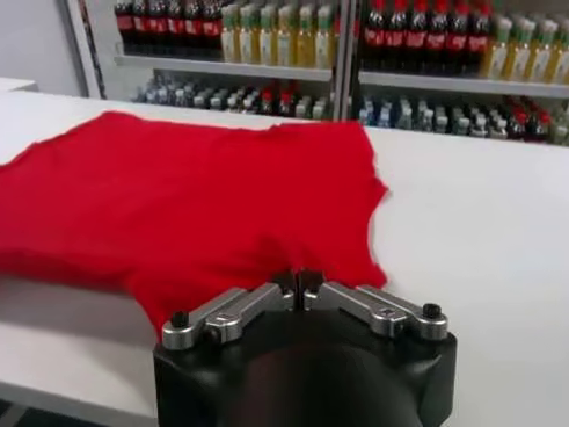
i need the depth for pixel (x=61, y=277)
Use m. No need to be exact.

0.36 meters

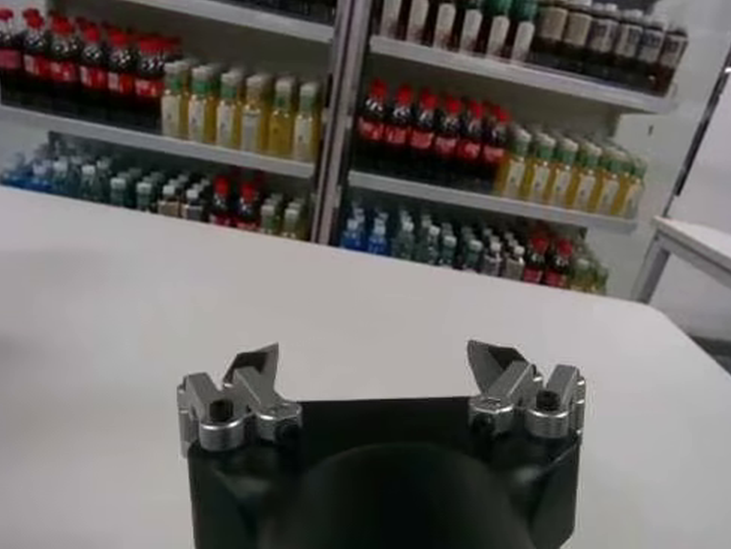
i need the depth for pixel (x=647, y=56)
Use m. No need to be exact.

1.33 meters

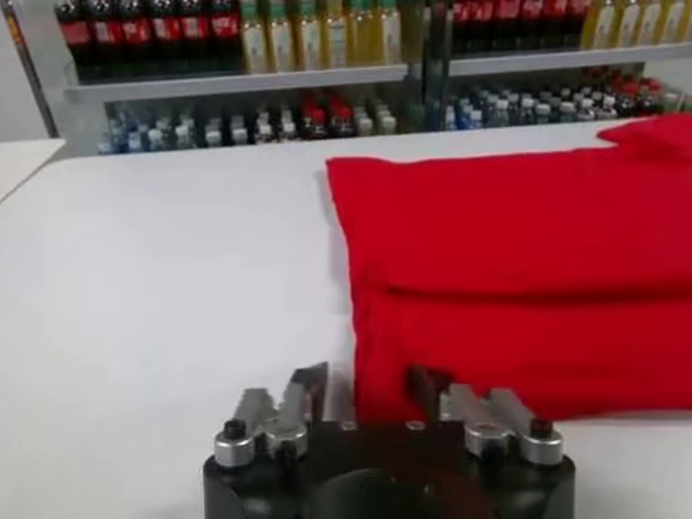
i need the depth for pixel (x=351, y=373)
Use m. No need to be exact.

0.25 meters

